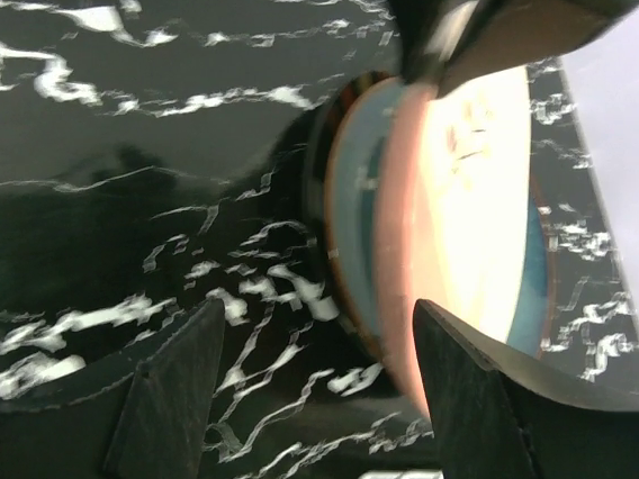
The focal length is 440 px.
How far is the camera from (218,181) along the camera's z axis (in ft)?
0.777

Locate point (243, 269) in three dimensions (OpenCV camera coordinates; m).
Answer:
(-0.040, 0.016, 0.234)

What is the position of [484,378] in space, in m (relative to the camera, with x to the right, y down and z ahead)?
(0.032, 0.027, 0.083)

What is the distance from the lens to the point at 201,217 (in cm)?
22.7

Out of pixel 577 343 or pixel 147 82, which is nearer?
pixel 147 82

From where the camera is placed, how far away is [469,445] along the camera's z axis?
0.300 feet

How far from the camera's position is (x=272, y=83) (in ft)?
0.890

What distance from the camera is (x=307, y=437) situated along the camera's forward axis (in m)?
0.234

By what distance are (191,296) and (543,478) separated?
0.181 m

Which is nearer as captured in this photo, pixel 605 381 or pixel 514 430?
pixel 514 430

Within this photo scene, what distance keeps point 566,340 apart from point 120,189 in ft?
1.295

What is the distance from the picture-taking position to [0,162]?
0.182 metres

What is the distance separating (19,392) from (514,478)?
0.180 meters

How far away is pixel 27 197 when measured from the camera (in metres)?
0.185

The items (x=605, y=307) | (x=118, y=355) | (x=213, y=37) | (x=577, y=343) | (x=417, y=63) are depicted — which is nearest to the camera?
(x=118, y=355)

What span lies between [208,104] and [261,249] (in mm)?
85

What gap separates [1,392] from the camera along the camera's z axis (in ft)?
0.544

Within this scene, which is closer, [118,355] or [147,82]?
[118,355]

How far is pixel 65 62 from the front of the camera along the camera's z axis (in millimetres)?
206

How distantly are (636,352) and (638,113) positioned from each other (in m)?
0.262

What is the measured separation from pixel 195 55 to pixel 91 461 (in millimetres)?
229

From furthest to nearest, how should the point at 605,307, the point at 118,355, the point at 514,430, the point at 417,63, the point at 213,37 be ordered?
the point at 605,307 → the point at 213,37 → the point at 417,63 → the point at 118,355 → the point at 514,430

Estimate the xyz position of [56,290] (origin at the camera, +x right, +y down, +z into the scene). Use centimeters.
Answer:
(-11.0, 2.2, 18.4)
